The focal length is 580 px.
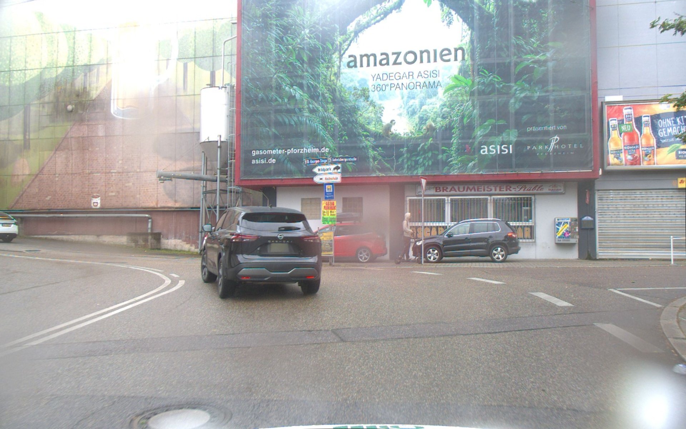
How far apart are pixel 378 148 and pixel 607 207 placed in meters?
10.1

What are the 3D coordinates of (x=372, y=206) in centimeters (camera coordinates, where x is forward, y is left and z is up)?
(2673, -109, 18)

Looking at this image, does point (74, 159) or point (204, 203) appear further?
point (74, 159)

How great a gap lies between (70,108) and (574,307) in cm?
3769

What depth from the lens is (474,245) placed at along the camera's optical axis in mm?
23128

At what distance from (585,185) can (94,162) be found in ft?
100.0

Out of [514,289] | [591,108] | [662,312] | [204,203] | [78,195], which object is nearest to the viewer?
[662,312]

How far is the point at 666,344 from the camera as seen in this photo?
6.55 meters

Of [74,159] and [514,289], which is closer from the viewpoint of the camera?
[514,289]

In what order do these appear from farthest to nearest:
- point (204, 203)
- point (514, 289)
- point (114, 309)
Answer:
point (204, 203)
point (514, 289)
point (114, 309)

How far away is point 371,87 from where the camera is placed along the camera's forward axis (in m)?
25.9

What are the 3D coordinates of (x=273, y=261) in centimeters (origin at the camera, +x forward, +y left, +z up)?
(959, 125, -80)

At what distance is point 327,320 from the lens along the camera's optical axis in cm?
811

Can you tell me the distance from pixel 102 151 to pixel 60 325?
33.2 meters

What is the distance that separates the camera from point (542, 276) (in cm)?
1357

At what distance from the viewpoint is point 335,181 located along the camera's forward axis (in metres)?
22.4

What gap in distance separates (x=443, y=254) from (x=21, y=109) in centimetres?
3215

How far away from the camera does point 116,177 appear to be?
38.0m

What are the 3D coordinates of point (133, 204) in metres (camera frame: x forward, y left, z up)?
(37.69, 14.06, 0.40)

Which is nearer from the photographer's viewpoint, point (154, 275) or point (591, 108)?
point (154, 275)

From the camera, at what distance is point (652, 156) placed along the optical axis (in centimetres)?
2397

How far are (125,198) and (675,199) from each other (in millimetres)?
31475

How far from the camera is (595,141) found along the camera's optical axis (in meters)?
23.8
